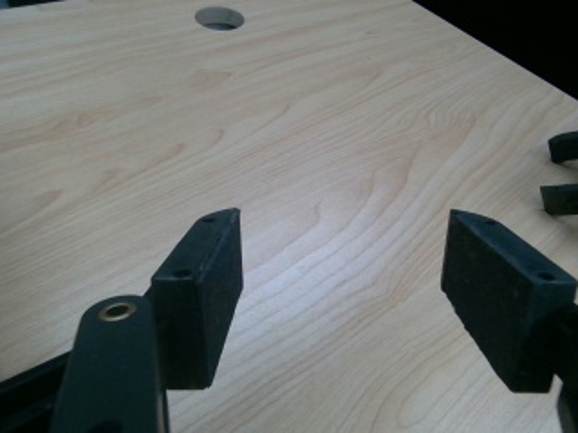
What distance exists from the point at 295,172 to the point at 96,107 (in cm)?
15.8

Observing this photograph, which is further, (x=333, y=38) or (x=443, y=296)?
(x=333, y=38)

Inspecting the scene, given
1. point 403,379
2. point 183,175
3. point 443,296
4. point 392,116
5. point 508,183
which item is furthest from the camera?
point 392,116

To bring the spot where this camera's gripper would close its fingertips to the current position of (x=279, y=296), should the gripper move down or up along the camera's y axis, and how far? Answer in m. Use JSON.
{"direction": "down", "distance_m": 0.037}

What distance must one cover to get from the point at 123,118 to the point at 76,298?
0.145 meters

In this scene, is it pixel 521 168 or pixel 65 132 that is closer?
pixel 65 132

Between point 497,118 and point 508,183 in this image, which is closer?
point 508,183

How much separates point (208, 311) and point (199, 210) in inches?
7.15

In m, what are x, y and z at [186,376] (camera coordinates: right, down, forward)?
(-0.019, 0.030, 0.074)

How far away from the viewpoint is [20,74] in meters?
0.310

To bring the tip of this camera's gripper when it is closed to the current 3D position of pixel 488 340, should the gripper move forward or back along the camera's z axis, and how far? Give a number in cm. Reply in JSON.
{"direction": "back", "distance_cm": 3.3}

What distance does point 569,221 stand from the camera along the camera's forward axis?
285 millimetres

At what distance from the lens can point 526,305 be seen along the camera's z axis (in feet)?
0.223

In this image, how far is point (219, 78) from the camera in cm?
34.0

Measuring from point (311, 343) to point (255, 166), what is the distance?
0.430ft

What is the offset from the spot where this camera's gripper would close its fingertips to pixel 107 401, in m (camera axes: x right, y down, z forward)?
(-0.037, 0.016, -0.063)

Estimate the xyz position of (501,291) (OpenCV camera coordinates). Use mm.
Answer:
(42, 15, 76)

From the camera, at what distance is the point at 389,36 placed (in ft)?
1.394

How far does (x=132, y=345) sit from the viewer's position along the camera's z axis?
0.059 m

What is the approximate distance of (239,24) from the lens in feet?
1.326

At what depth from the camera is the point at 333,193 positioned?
0.272m

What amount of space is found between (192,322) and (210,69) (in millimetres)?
315

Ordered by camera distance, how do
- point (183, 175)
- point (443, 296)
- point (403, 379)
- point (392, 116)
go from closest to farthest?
point (403, 379) < point (443, 296) < point (183, 175) < point (392, 116)

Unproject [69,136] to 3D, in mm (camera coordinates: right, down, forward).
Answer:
(-152, -56, 277)

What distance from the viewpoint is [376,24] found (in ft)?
1.446

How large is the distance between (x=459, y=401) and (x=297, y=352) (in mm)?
87

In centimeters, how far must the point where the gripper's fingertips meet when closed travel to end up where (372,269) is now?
13.2
